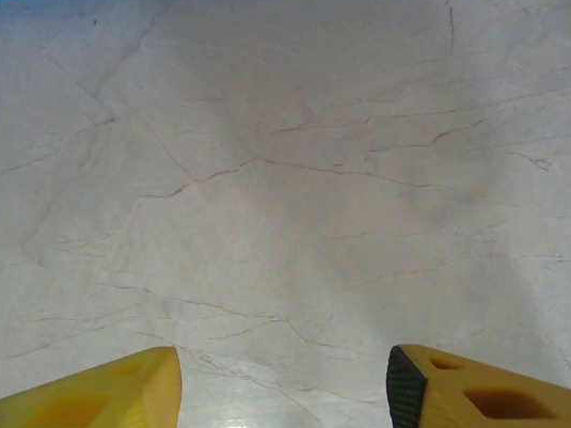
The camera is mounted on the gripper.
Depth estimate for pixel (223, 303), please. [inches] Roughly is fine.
9
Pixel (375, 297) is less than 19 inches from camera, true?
yes
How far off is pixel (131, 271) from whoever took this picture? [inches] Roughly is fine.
9
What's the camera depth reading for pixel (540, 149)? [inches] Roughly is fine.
8
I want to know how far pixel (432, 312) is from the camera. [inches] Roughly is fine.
8
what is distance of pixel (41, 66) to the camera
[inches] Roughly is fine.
9
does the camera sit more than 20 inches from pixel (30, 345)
no
